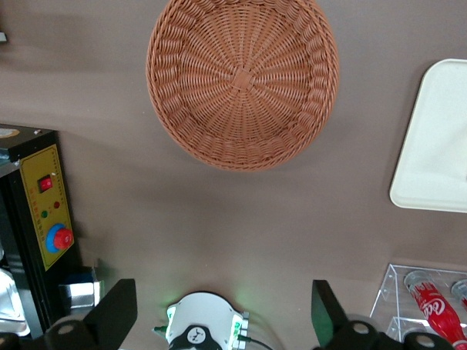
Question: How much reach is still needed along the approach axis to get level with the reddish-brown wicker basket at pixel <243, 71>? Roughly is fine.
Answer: About 0.36 m along the axis.

